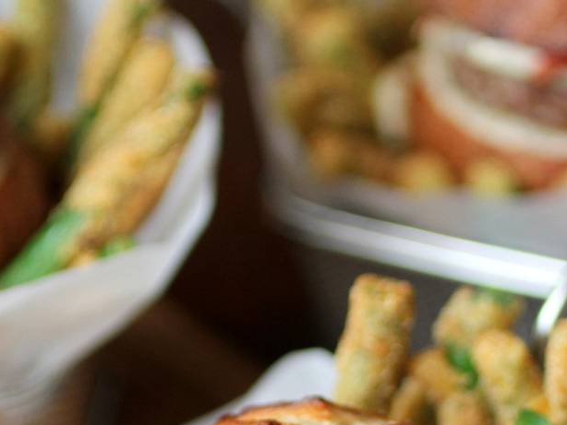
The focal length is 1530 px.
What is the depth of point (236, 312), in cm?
41.9
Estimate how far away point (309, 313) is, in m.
0.419
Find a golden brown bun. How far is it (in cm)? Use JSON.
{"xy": [542, 172], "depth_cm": 44.1}
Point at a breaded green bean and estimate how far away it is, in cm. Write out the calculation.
Position in the image: (114, 182)
Edges: (6, 288), (211, 74)
Size in the image = sqrt((211 - 6)^2 + (288 - 74)^2) = 296 px
Real size ≈ 6.6 cm
Depth = focal length * real size / size in the image = 1530 * 6.6 / 296 = 34.1 cm
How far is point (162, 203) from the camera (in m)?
0.371
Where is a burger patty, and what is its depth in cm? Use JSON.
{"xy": [551, 100], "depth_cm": 43.9}
